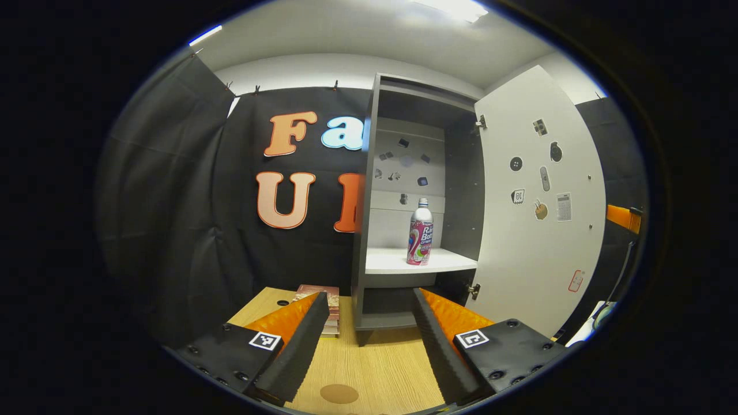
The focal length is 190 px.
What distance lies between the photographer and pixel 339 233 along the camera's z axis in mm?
820

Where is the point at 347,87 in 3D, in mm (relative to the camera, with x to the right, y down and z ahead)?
(-121, -830, 871)

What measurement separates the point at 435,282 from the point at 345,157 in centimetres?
76.1

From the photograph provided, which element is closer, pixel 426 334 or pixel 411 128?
pixel 426 334

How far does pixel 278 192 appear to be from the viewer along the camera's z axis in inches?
31.56

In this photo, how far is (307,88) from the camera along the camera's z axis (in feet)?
2.729

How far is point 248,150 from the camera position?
0.783 metres

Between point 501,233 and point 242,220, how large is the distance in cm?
106.0

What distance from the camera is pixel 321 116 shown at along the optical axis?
844 millimetres

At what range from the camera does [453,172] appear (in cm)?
65.7

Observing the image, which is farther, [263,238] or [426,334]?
[263,238]

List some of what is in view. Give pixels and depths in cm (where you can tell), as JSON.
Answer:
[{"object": "desk", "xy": [375, 369]}, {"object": "coaster", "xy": [339, 393]}, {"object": "cabinet door", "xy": [536, 202]}, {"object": "bottle", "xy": [420, 232], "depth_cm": 46.0}]

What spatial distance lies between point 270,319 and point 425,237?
0.430m

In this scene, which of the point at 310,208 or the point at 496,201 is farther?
the point at 310,208

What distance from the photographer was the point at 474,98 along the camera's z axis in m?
0.452

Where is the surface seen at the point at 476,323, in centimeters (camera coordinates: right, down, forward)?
(6.8, 8.0, 7.8)

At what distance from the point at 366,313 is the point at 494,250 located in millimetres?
425

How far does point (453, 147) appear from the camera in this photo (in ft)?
2.138
